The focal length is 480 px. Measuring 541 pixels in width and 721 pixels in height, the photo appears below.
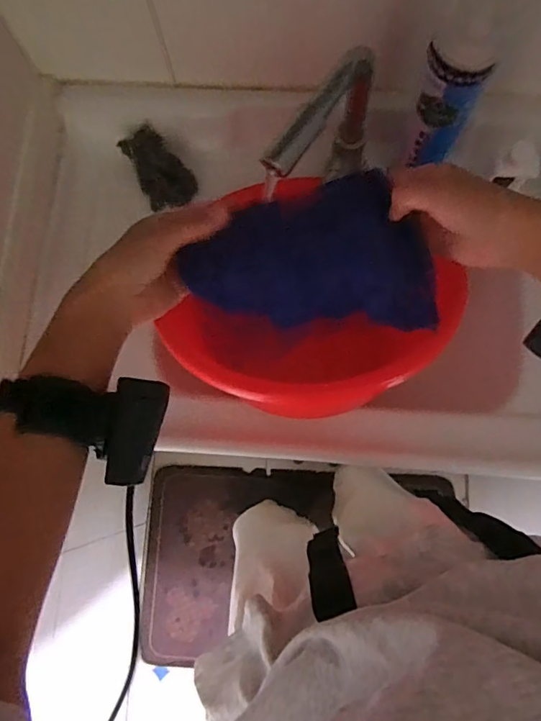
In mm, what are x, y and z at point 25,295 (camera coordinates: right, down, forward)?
(-310, -82, 613)

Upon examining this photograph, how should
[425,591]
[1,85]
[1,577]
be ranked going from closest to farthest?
1. [1,577]
2. [425,591]
3. [1,85]

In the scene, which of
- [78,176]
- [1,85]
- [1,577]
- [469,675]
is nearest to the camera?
[469,675]

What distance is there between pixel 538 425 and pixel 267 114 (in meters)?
0.531

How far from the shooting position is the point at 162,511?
1246 mm

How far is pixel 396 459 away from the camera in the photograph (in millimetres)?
628

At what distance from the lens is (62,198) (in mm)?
670

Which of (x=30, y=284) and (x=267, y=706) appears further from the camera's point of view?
(x=30, y=284)

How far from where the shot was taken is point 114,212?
729 millimetres

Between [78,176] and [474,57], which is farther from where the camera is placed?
[78,176]

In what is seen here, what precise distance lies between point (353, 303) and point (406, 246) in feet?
0.226

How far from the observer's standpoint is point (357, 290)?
41.4 centimetres

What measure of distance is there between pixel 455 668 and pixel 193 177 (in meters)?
0.643

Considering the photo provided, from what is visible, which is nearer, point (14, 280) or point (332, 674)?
point (332, 674)

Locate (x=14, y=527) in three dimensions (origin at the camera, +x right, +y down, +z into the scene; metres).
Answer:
(-0.149, 0.098, 0.282)

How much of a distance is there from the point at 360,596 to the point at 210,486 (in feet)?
3.089

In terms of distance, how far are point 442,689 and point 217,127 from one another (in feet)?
2.187

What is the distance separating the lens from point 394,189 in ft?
1.126

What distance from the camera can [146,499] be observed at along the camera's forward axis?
125.0 centimetres

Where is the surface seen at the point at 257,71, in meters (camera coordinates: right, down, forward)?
(-0.017, -0.374, 0.626)

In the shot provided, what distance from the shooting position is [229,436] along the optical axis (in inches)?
23.91

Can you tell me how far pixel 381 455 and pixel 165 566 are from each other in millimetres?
816

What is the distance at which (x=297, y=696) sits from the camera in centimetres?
28.8
